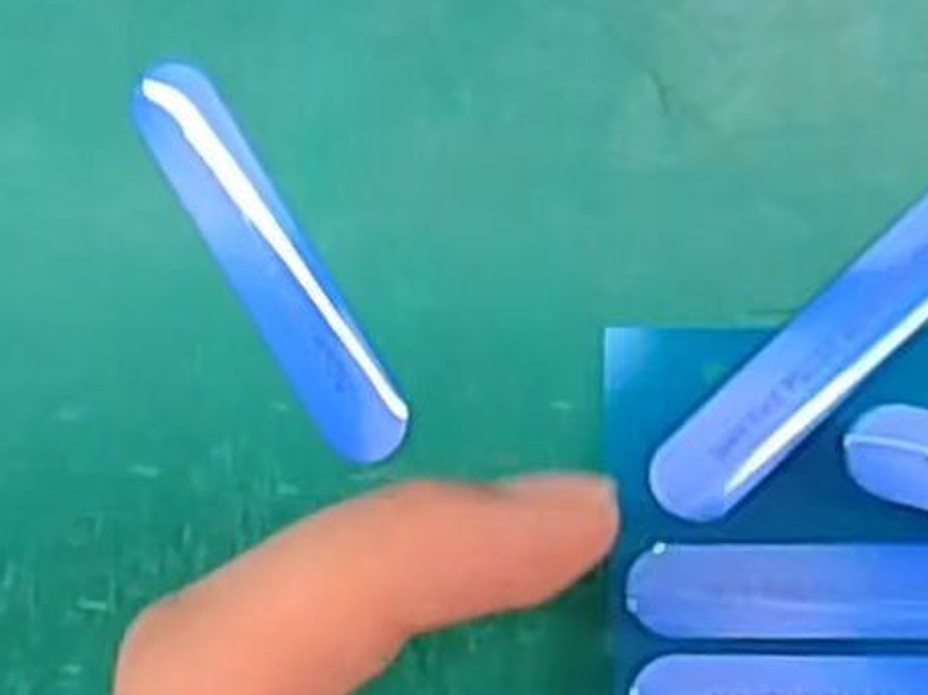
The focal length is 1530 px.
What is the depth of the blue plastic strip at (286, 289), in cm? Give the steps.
Edges: (151, 69), (389, 462)
Physical size ≈ 5.2 cm
Size in the image = sqrt((389 - 151)^2 + (462 - 69)^2) = 459 px
Distance from the camera = focal length * physical size / size in the image = 1530 * 5.2 / 459 = 17.3 cm
